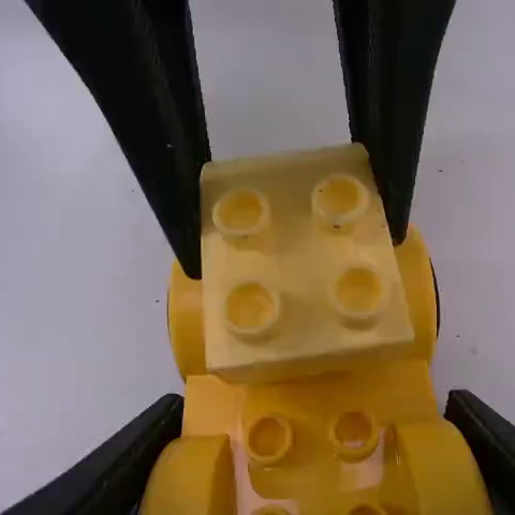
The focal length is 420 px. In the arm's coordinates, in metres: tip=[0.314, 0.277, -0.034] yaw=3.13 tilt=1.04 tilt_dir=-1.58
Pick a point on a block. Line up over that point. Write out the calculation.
Block: pixel (303, 292)
Spot straight below the gripper: (320, 416)
Gap right in the image ≈ -0.003 m
Gap up in the image ≈ 0.014 m
Image right, in the arm's axes = (cos(yaw), sin(yaw)) = (cos(3.13), sin(3.13)) = (-1.000, 0.012)
Image up, in the arm's axes = (-sin(yaw), cos(yaw)) = (-0.012, -1.000)
Move = gap right * image right + gap up * image up = -0.003 * (-1.000, 0.012) + 0.014 * (-0.012, -1.000) = (0.003, -0.014) m
Goal = tip + move = (0.314, 0.277) + (0.003, -0.014) = (0.317, 0.263) m
Length of the move = sqrt(0.003^2 + (-0.014)^2) = 0.014 m
Lined up already (within 0.02 m)? 0.014 < 0.02, so yes
